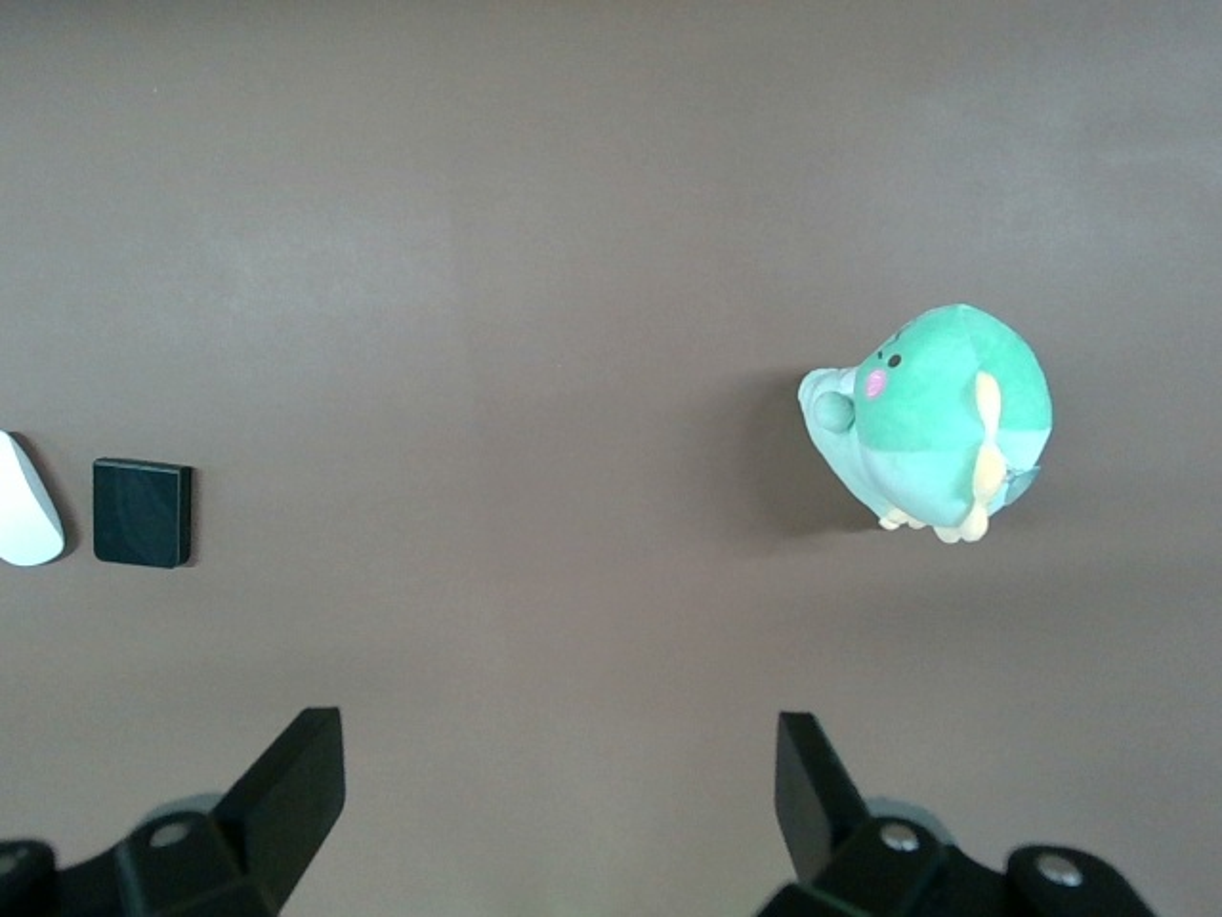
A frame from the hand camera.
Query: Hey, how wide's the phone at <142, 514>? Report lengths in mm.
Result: approximately 79 millimetres
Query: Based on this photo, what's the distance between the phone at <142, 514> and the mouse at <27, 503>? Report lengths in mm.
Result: approximately 99 millimetres
